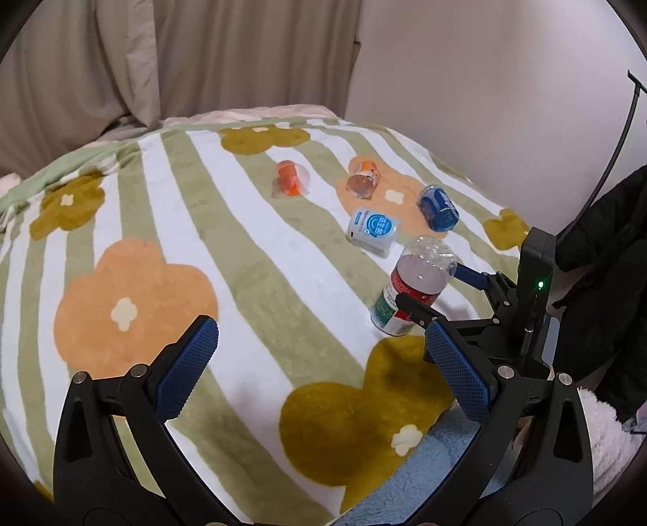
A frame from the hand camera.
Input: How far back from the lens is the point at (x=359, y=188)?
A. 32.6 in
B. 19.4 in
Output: B
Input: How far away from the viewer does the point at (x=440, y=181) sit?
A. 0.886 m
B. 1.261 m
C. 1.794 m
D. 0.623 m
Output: D
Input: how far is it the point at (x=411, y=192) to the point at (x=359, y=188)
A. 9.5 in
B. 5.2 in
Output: B
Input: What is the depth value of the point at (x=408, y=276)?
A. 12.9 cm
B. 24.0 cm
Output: B
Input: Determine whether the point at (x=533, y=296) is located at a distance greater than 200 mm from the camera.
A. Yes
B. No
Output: B
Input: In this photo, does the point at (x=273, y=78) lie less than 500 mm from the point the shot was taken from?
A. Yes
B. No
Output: B
